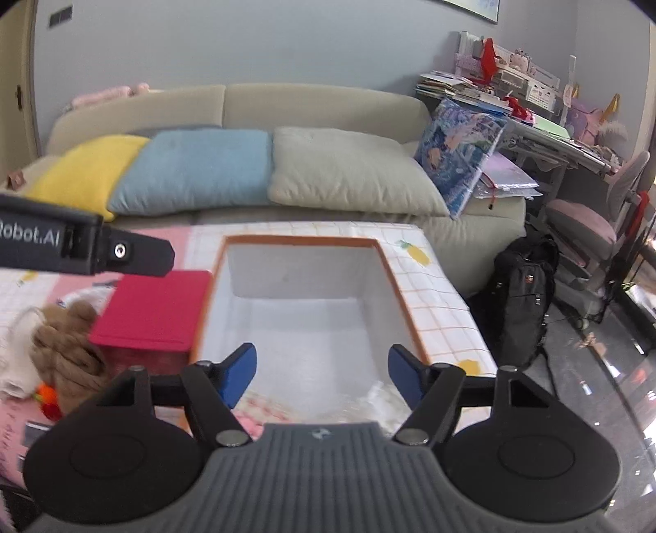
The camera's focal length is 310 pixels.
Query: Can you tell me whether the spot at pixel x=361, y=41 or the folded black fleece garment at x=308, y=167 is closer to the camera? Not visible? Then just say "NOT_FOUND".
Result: NOT_FOUND
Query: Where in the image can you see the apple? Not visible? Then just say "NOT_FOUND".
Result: NOT_FOUND
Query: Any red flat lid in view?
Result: Yes.
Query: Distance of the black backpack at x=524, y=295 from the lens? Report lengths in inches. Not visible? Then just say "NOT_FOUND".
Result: Depth: 29.7 inches.
